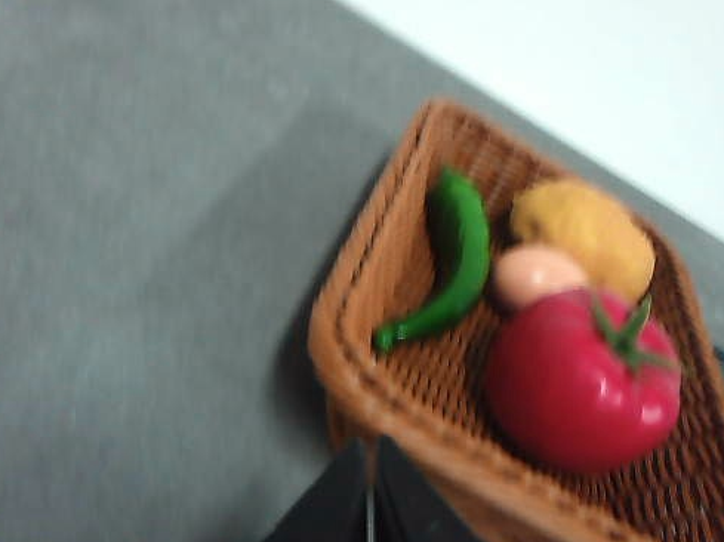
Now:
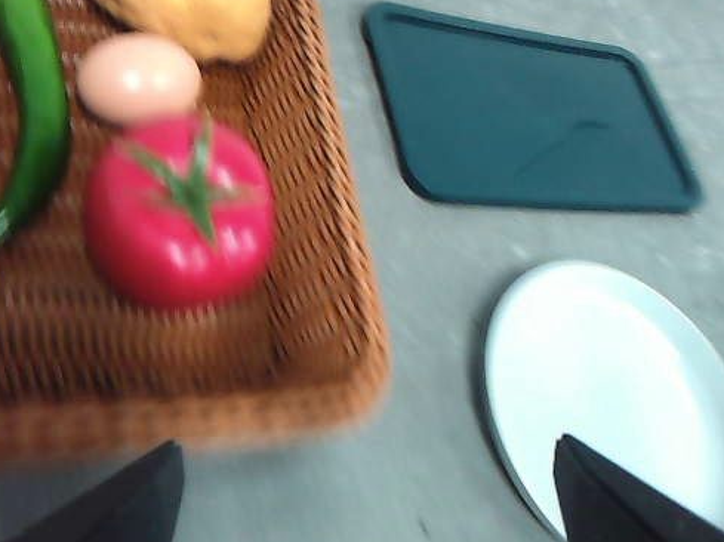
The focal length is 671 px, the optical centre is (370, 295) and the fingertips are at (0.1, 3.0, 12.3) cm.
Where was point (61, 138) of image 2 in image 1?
[476, 294]
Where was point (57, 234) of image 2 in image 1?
[442, 359]
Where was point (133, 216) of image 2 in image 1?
[567, 341]
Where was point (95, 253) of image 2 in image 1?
[478, 384]
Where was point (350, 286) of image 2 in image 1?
out of view
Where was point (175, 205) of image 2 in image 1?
[607, 347]
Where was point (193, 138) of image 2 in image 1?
[625, 310]
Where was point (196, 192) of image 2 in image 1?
[628, 344]
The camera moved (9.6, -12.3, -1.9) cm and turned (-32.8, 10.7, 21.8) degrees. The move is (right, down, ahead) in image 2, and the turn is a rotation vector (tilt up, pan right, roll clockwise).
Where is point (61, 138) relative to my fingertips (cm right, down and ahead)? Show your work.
Same point in image 1: (476, 294)
Lens distortion: small
Corrected for the turn = (476, 294) rotated by (32.8, -10.7, -21.8) degrees = (264, -151)
Shift in y = -151 - 138 = -289 px
Pixels from centre = -151 - 295 = -446 px
Depth = (focal length × move down - pixels from centre × move ahead) / shift = (671 × (-12.3) - (-446) × (-1.9)) / (-289) = (-8253.3 - 847.4) / (-289) = -9100.7 / (-289) = 31.5 cm
Right of the camera = (x - centre x) × depth / focal length = (61 - 370) × 31.5 / 671 = -14.5 cm
Down from the camera = (y - centre y) × depth / focal length = (138 - 295) × 31.5 / 671 = -7.4 cm
Offset = (right, down, depth) - fingertips = (-14.5, -7.4, 31.5) - (0.1, 3.0, 12.3) = (-14.6, -10.4, 19.2) cm
Between the fingers? no
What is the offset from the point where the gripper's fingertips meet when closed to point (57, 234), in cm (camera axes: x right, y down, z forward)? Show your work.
Same point in image 1: (442, 359)
Lens distortion: small
Corrected for the turn = (442, 359) rotated by (32.8, -10.7, -21.8) degrees = (257, -53)
Shift in y = -53 - 234 = -287 px
Pixels from centre = -53 - 295 = -348 px
Depth = (focal length × move down - pixels from centre × move ahead) / shift = (671 × (-12.3) - (-348) × (-1.9)) / (-287) = (-8253.3 - 661.2) / (-287) = -8914.5 / (-287) = 31.1 cm
Right of the camera = (x - centre x) × depth / focal length = (57 - 370) × 31.1 / 671 = -14.5 cm
Down from the camera = (y - centre y) × depth / focal length = (234 - 295) × 31.1 / 671 = -2.8 cm
Offset = (right, down, depth) - fingertips = (-14.5, -2.8, 31.1) - (0.1, 3.0, 12.3) = (-14.6, -5.8, 18.8) cm
Between the fingers? no
